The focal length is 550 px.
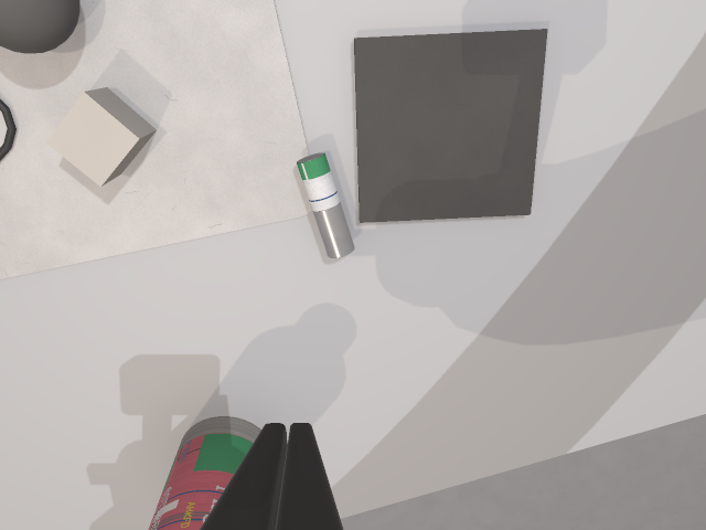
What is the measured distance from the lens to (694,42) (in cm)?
25.4

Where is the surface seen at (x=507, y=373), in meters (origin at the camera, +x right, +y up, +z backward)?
(0.089, -0.062, -0.317)

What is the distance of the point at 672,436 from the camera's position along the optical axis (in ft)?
4.780

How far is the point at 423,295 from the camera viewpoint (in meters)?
0.296

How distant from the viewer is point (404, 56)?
245 millimetres

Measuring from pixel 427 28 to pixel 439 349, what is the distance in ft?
0.547

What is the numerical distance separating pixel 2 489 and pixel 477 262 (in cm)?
32.0

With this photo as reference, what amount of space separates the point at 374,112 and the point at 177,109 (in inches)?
3.63

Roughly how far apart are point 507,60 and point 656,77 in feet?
0.239

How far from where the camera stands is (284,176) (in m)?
0.267

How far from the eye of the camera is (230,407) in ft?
1.042

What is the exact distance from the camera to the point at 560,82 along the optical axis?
258mm

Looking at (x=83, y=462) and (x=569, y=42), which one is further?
(x=83, y=462)

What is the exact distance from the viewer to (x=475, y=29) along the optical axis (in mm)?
247

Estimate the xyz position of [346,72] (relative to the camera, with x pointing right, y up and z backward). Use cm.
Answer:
(-0.3, 8.9, -25.2)

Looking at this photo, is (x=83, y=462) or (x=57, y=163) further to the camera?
(x=83, y=462)
